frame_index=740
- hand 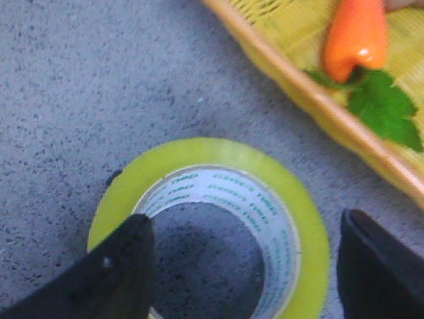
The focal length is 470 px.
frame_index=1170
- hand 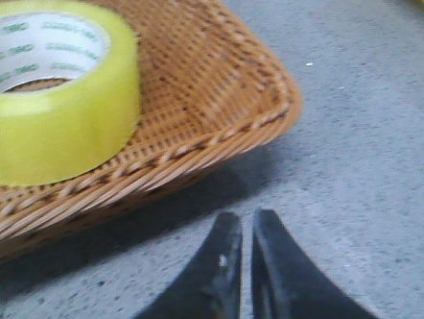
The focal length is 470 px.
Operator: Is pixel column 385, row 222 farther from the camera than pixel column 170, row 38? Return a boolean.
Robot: false
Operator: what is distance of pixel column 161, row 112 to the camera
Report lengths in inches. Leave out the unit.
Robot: 12.0
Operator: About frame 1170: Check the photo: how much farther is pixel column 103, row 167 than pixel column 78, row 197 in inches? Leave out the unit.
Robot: 3.0
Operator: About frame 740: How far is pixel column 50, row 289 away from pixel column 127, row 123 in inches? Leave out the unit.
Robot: 8.3
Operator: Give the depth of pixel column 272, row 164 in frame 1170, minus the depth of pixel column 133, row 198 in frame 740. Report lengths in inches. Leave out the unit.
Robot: 3.0
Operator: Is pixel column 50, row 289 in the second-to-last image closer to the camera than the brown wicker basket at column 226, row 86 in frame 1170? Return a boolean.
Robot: true
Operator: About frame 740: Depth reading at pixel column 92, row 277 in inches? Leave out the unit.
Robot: 3.2
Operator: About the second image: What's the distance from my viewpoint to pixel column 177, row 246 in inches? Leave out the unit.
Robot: 10.0
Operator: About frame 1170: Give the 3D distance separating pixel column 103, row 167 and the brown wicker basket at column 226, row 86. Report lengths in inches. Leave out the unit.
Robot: 3.4
